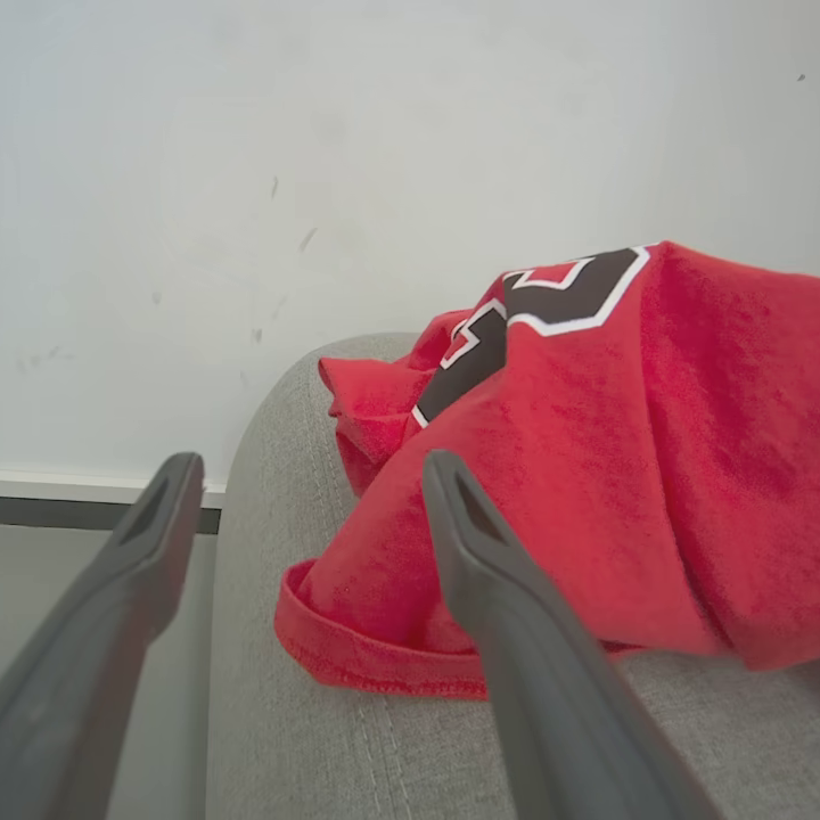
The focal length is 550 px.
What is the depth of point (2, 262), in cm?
42.6
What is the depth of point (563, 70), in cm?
39.6
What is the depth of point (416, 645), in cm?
14.5
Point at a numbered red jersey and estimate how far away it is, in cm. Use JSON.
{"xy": [740, 456], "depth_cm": 13.3}
